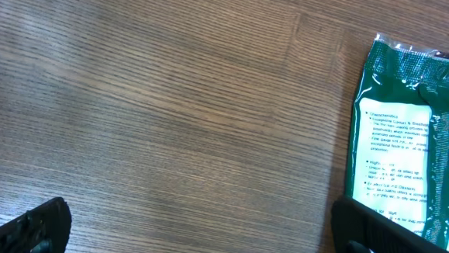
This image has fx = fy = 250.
**Looking at this frame, how far are the fingertips from the green packet seen at (398, 169)? No need to be exact.**
Roughly 16 cm

